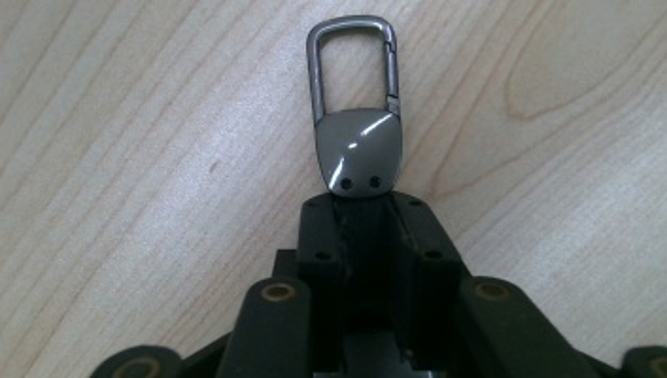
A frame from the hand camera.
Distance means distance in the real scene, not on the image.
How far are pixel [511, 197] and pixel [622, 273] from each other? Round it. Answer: 4 cm
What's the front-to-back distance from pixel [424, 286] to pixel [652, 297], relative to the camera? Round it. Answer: 4 cm
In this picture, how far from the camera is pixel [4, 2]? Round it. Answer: 10 cm
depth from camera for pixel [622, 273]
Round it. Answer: 11 cm
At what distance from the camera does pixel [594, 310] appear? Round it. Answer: 11 cm
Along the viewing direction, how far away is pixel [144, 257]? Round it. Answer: 11 cm
